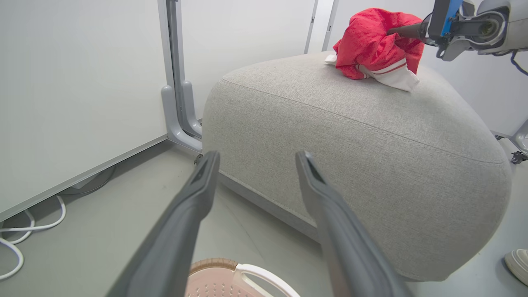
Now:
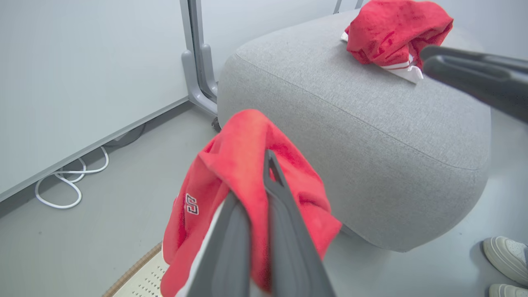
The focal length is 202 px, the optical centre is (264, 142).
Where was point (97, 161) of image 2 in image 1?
[49, 215]
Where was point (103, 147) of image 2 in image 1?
[59, 195]
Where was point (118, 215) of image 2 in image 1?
[72, 283]
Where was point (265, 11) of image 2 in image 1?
[243, 54]
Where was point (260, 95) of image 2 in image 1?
[254, 115]
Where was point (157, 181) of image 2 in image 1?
[127, 234]
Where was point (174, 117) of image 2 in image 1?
[150, 159]
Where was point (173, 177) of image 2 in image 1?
[147, 227]
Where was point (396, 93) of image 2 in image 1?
[396, 99]
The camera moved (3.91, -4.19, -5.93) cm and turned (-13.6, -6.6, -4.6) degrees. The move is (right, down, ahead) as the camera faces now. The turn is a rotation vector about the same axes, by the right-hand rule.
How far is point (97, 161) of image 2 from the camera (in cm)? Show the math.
Same point in image 1: (49, 215)
Lens distortion: too large to triangulate
Estimated depth ≈ 60.5 cm
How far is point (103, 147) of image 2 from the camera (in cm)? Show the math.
Same point in image 1: (59, 195)
Lens distortion: too large to triangulate
Estimated depth ≈ 64.5 cm
